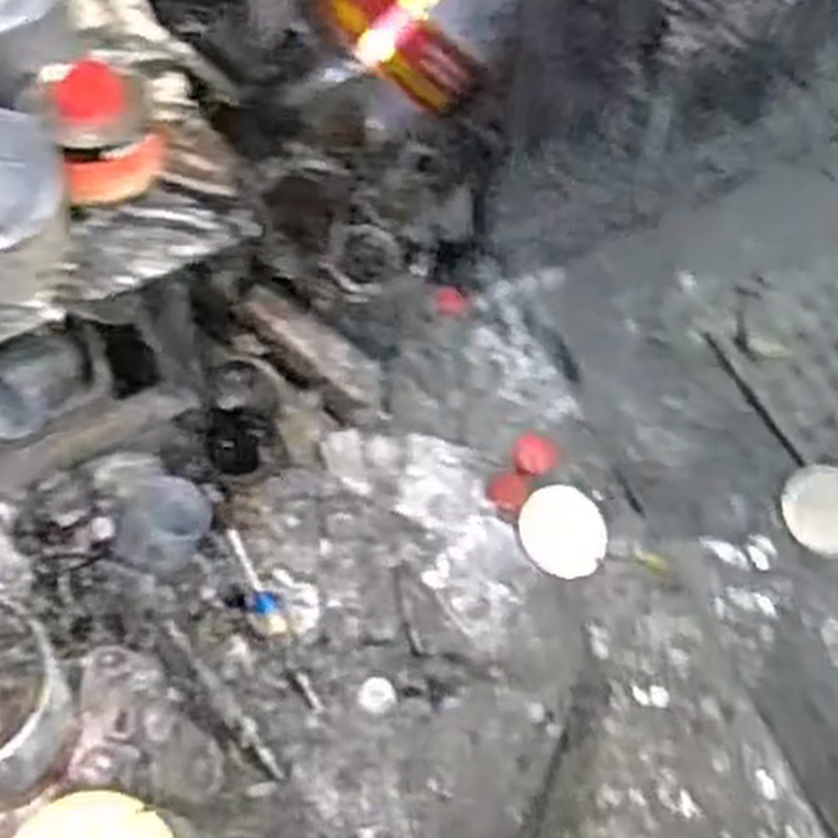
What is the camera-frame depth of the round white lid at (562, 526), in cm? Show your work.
Opposite edges: (562, 483), (562, 579)
Real size parallel to the image plane ≈ 11.2 cm
Size in pixels = 579 - 483 = 96 px
Focal length ≈ 1200 px
Depth = focal length · real size / size in pixels = 1200 · 11.2 / 96 = 140.0 cm
